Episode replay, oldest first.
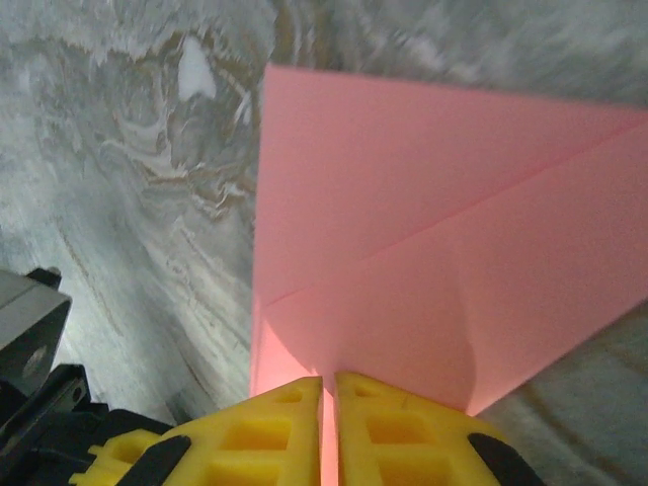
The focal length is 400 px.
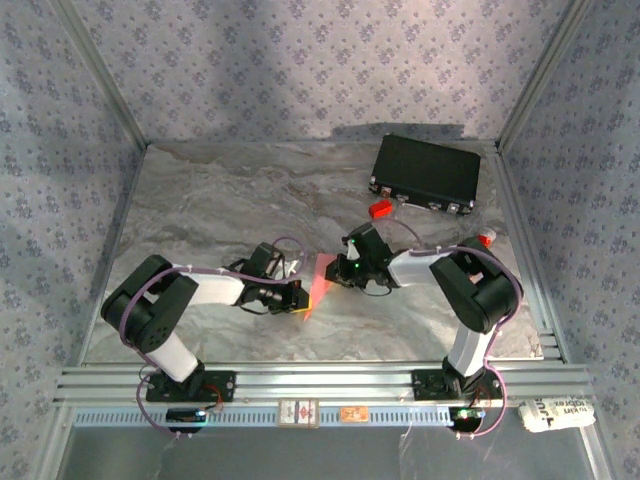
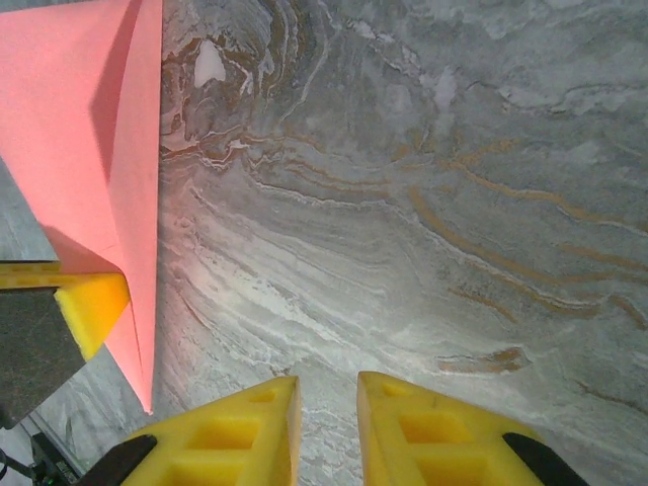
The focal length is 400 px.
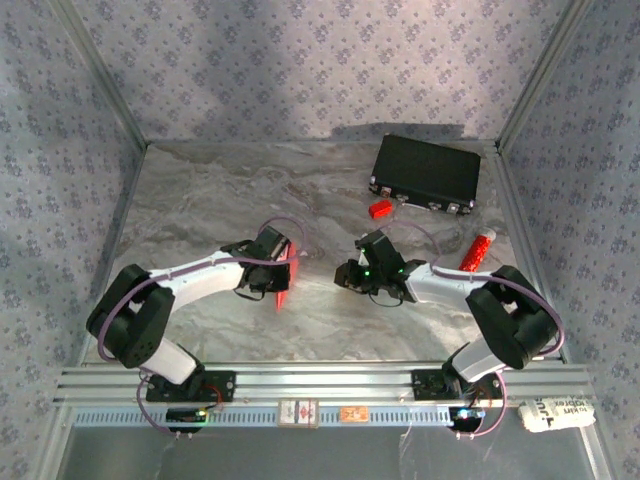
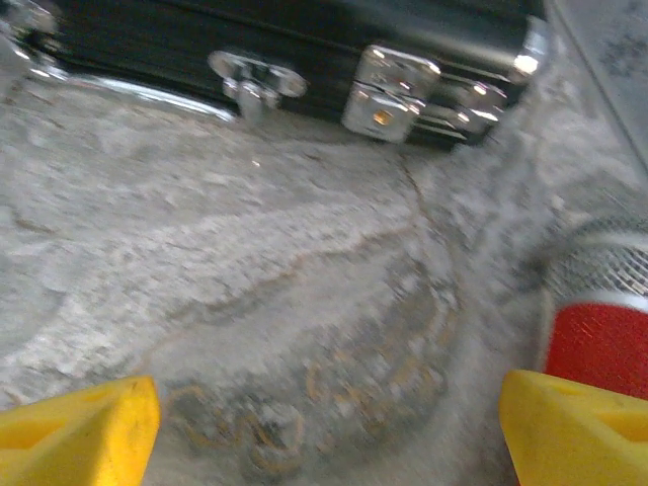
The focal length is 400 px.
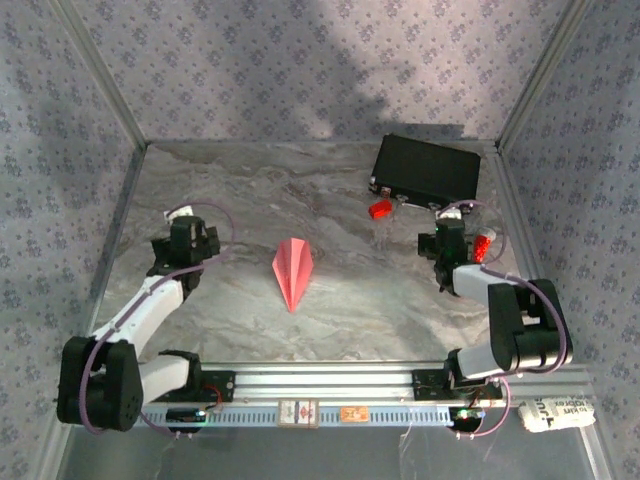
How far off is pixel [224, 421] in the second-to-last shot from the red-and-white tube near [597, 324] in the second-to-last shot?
12.8 centimeters.

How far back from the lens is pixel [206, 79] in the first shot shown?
11.3 centimeters.

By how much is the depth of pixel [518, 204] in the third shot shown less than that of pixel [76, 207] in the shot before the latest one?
5.8 centimeters.

